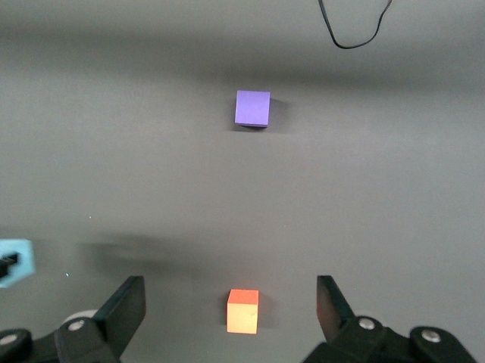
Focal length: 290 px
1. Not the length, the width: how wide is the purple block at (252, 107)? Tell me briefly.
6.3 cm or so.
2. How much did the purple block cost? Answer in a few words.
Can't tell from the photo
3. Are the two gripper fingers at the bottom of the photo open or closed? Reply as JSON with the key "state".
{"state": "open"}
4. The orange block at (243, 311): how wide? Tell me briefly.
About 6.3 cm across.
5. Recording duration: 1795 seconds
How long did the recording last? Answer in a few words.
1795 seconds
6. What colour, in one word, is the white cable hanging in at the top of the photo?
Black
7. Any idea how far the orange block at (243, 311) is from the purple block at (252, 107)? Tell me briefly.
It comes to 39.7 cm.
